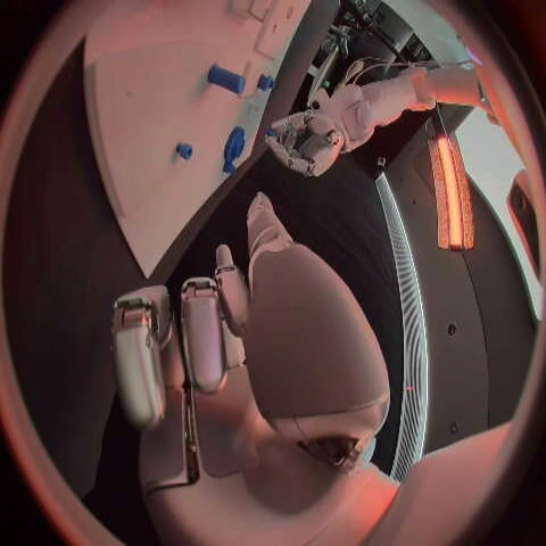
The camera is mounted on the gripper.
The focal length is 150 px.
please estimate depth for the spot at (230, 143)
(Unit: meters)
approximately 0.247 m

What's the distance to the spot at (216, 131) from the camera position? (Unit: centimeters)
approximately 18.8 cm

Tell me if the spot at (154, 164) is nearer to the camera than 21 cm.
yes

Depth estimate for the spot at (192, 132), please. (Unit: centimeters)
approximately 13.8 cm

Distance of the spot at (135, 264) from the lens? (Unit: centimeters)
approximately 16.1 cm

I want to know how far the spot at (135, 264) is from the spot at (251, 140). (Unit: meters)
approximately 0.393 m

